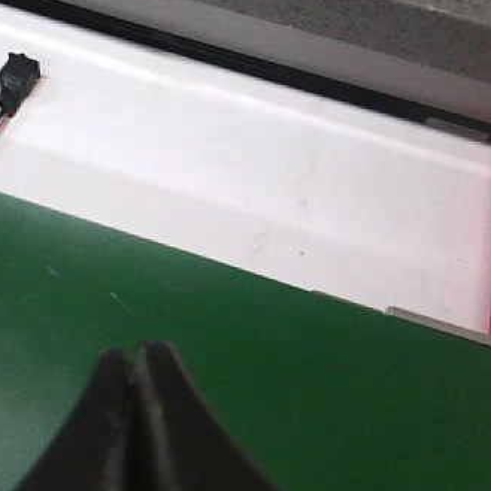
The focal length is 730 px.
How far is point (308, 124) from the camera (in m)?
0.455
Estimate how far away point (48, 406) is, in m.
0.293
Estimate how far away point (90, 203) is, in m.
0.420
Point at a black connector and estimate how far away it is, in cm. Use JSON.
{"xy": [20, 75], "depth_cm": 45.3}
